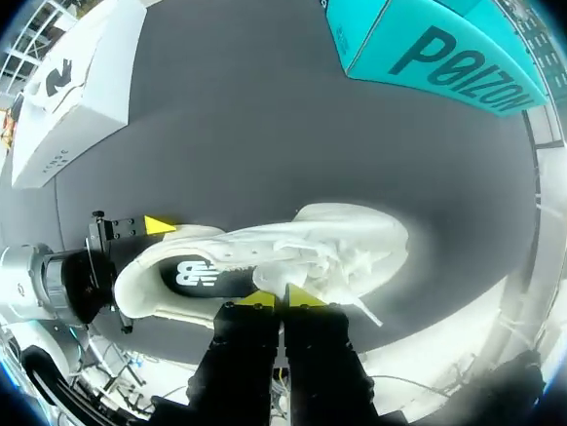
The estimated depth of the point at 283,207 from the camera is 22.9 cm.
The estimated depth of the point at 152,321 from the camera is 25.0 cm.
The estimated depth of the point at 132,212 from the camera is 22.8 cm.
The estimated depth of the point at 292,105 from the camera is 21.6 cm.
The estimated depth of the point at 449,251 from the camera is 23.8 cm.
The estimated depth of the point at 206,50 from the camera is 20.3 cm.
